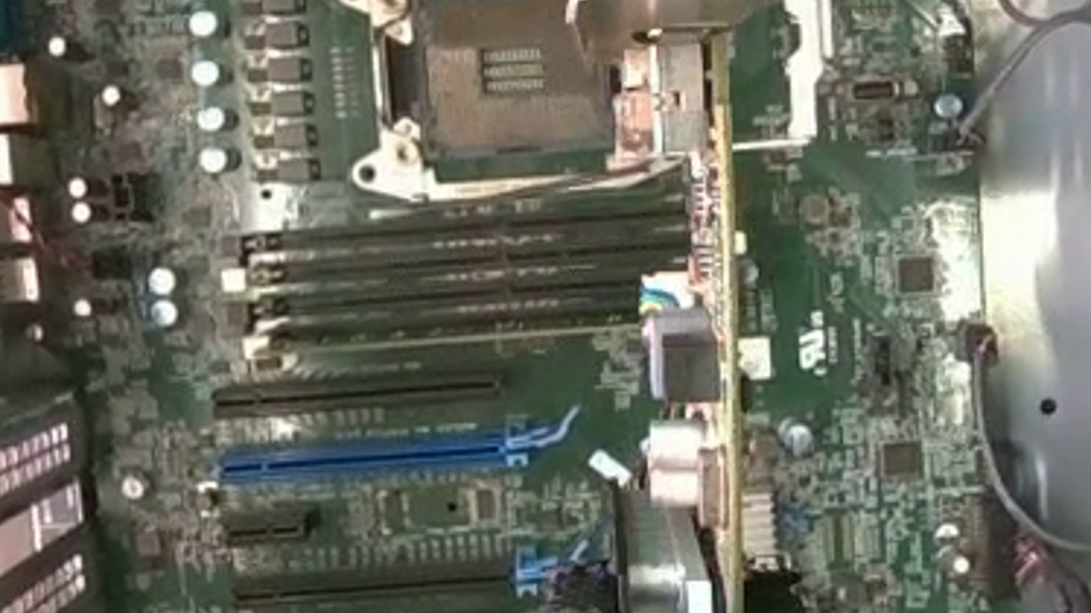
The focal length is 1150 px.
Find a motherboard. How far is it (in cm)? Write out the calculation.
Location: (436, 278)
Edges: (68, 291), (975, 210)
Apparent size = sqrt((975 - 68)^2 + (291 - 210)^2) = 911 px
Actual size: about 28.3 cm
Depth = focal length * actual size / apparent size = 1150 * 28.3 / 911 = 35.7 cm
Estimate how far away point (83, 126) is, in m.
0.351
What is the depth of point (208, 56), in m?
0.351
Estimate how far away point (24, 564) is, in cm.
31.5
